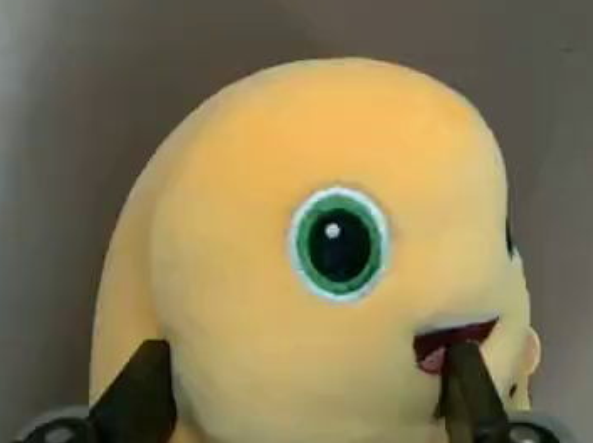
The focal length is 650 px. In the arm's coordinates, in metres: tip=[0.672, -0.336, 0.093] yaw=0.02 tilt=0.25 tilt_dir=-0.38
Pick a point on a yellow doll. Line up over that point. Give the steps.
Yellow doll: pixel (313, 239)
Where the gripper would land: (312, 368)
Error right in the picture ≈ -0.001 m
Error up in the picture ≈ 0.037 m
Picture right, in the arm's axes = (cos(yaw), sin(yaw)) = (cos(0.02), sin(0.02)) = (1.000, 0.020)
Picture up, in the arm's axes = (-sin(yaw), cos(yaw)) = (-0.020, 1.000)
Move = error right × picture right + error up × picture up = -0.001 × (1.000, 0.020) + 0.037 × (-0.020, 1.000) = (-0.002, 0.037) m
Target = tip + move = (0.672, -0.336) + (-0.002, 0.037) = (0.670, -0.299) m
Length of the move = √((-0.002)² + 0.037²) = 0.037 m
Lined up already (within 0.02 m)? 0.037 ≥ 0.02, so no
